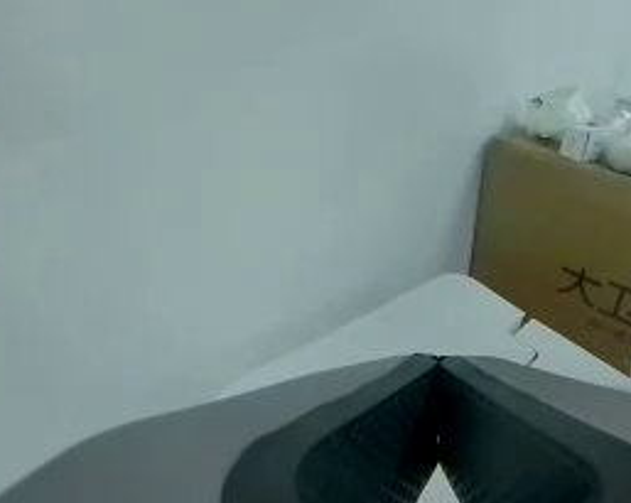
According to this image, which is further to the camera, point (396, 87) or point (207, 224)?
point (396, 87)

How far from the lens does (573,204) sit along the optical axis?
54.8 cm

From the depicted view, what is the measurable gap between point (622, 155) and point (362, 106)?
0.452 metres

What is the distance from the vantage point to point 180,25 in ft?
1.074

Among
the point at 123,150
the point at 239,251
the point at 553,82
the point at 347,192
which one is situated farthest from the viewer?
the point at 553,82

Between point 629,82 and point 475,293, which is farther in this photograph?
point 629,82

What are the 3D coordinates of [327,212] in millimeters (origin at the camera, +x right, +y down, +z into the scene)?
(16, -55, 530)

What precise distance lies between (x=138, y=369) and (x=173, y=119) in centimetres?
29.9

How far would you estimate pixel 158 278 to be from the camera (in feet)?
1.433

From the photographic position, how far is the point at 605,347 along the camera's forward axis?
0.583 meters

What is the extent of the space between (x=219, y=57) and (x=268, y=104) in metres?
0.077

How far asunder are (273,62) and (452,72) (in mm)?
332

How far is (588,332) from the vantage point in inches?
23.84

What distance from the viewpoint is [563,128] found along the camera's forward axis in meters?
0.582

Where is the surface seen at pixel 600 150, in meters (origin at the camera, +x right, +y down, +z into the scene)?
(0.500, -0.164, 0.509)

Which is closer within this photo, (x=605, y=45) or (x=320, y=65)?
(x=320, y=65)

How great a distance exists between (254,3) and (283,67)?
79 millimetres

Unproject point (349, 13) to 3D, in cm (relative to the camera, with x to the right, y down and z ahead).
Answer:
(2.8, -29.6, 40.6)

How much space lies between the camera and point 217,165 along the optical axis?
0.416 metres

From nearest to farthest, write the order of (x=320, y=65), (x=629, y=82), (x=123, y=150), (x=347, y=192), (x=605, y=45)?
(x=123, y=150), (x=320, y=65), (x=347, y=192), (x=605, y=45), (x=629, y=82)

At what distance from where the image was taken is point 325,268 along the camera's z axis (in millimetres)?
572

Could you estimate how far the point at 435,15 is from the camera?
0.471 m

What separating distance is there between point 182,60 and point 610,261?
705 millimetres
